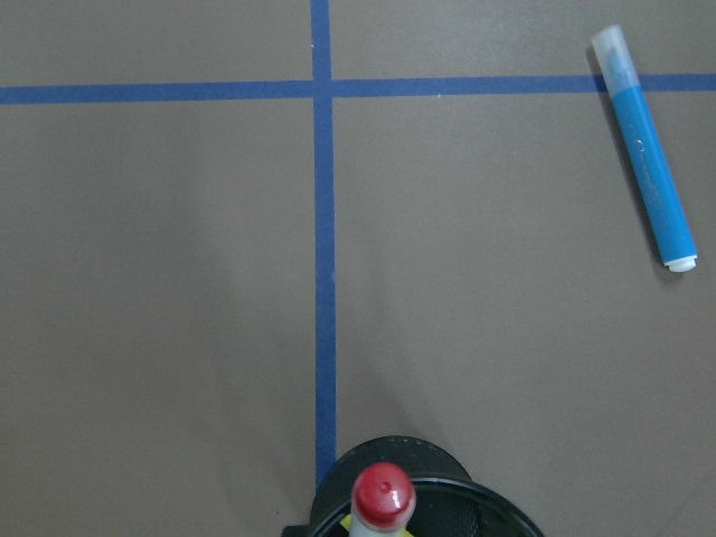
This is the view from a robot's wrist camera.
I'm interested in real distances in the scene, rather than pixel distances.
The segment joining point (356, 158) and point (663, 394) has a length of 19.7 centimetres.
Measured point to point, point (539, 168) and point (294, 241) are 13.5 centimetres apart.
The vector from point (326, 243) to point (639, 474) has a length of 19.2 centimetres.
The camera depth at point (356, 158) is 27.6 centimetres.
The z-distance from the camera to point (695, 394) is 25.9 centimetres.
